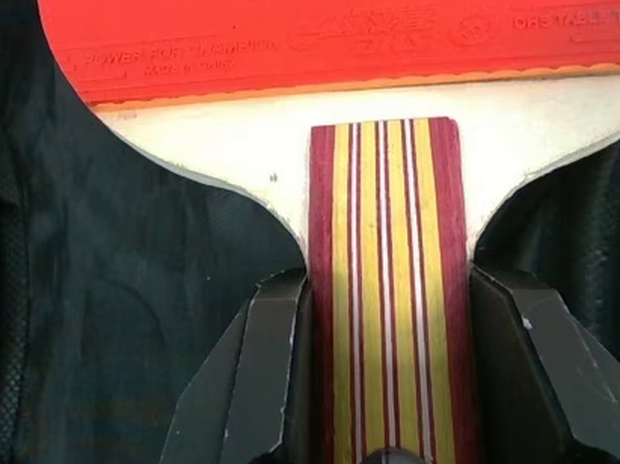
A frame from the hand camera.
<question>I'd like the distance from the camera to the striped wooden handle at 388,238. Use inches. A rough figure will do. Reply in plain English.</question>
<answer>From the viewpoint of this photo, the striped wooden handle at 388,238 is 4in away.</answer>
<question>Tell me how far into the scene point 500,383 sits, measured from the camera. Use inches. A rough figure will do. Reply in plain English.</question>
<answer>The camera is separated from point 500,383 by 3in.</answer>
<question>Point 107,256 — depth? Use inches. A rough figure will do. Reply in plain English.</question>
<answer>The z-distance from the camera to point 107,256 is 6in.</answer>
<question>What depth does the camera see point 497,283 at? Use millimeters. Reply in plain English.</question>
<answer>The camera is separated from point 497,283 by 79mm.</answer>
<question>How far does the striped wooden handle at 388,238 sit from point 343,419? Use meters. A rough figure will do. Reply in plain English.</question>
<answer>Point 343,419 and the striped wooden handle at 388,238 are 0.03m apart.</answer>
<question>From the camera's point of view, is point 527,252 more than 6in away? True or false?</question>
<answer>false</answer>
